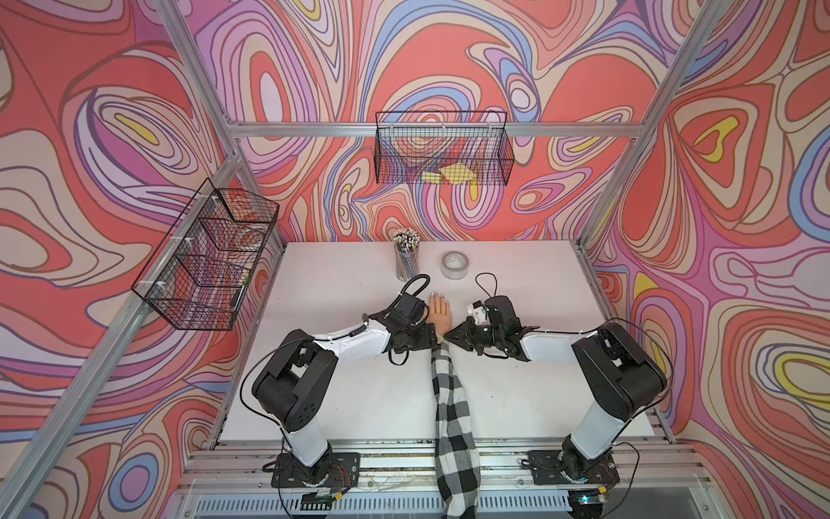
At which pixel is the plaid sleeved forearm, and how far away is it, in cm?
(453, 421), 78.4 cm
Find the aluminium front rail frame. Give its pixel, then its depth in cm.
(221, 472), 76.0 cm
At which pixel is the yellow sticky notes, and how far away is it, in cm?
(458, 174), 93.3 cm
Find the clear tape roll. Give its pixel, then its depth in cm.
(454, 264), 115.1 cm
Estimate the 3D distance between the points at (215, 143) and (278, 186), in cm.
22.0
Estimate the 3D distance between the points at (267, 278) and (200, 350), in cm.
39.8
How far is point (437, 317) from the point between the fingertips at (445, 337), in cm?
9.1
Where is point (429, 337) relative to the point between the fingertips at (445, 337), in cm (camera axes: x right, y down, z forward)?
-4.9, -1.6, -7.6
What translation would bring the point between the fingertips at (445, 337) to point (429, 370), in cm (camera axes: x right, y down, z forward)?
-4.9, 8.7, -2.8
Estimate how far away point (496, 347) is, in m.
0.759
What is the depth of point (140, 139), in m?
0.641
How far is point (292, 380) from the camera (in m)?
0.493
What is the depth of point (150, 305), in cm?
62.0
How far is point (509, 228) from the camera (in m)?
1.229
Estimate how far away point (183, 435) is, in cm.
75.6
